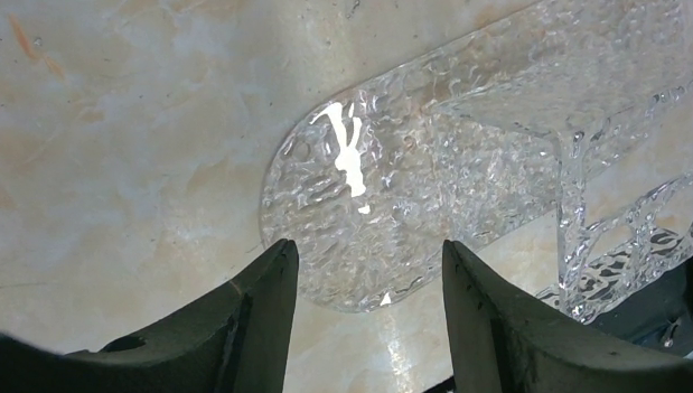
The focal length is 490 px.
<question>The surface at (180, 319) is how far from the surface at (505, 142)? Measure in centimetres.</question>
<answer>22.0 cm or so.</answer>
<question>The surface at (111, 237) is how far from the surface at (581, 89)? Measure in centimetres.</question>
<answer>26.0 cm or so.</answer>
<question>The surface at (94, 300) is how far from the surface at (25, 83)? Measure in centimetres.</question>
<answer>8.8 cm or so.</answer>
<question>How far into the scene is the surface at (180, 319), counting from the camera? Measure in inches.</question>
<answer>Looks like 3.5 in.</answer>
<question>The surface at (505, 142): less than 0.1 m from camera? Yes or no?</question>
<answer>No</answer>
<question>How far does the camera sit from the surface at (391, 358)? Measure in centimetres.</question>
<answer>Estimated at 28.1 cm.</answer>
